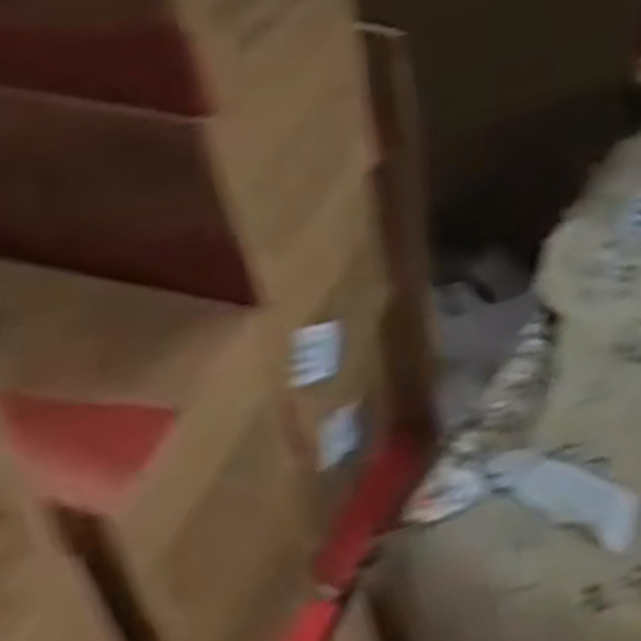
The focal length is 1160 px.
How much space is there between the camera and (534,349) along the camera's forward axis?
75.2 cm

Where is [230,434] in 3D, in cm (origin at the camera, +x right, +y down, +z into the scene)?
(-4.0, 5.3, 54.6)

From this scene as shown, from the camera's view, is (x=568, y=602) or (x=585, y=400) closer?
(x=568, y=602)

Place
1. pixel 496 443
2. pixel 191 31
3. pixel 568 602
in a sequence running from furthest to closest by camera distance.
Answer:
pixel 496 443 > pixel 568 602 > pixel 191 31

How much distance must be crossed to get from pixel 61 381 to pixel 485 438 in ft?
0.948

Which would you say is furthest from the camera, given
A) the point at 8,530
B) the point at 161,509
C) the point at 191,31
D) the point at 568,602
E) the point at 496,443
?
the point at 496,443

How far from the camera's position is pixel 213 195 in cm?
50.6

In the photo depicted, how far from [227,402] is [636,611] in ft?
0.816

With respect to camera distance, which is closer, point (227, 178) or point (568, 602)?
point (227, 178)

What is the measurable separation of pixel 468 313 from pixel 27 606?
0.797 meters

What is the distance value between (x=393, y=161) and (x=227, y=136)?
0.167m

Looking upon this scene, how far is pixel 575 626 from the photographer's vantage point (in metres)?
0.603

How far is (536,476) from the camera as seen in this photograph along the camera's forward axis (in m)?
0.661

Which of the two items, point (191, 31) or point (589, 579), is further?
point (589, 579)

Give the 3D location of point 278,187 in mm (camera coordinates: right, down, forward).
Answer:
(-19, -61, 540)

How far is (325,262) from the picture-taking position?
616 mm

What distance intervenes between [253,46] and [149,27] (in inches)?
2.06

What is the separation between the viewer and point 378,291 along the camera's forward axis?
696mm

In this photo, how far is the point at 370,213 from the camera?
0.658 m

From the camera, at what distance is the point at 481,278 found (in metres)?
1.254

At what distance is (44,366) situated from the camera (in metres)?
0.516

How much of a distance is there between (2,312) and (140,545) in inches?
5.47

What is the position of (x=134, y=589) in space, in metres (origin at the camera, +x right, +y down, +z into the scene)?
(-0.075, 0.111, 0.493)
